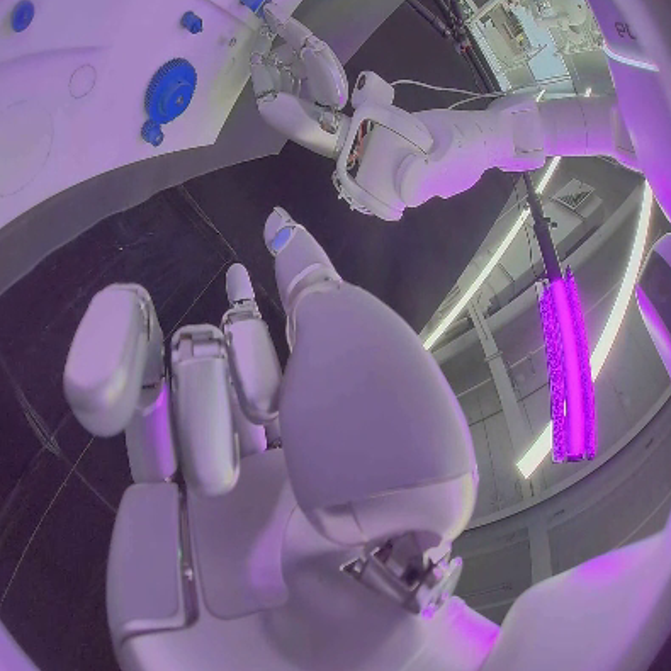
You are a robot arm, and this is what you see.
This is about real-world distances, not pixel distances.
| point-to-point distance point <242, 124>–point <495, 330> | 2.93 m |
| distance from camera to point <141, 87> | 0.11 m |
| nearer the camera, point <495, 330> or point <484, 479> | Point <484, 479> |
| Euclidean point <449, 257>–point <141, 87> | 1.21 m |
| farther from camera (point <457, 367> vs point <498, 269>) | Point <498, 269> |
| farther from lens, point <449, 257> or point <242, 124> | Point <449, 257> |
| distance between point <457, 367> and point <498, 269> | 1.53 m |
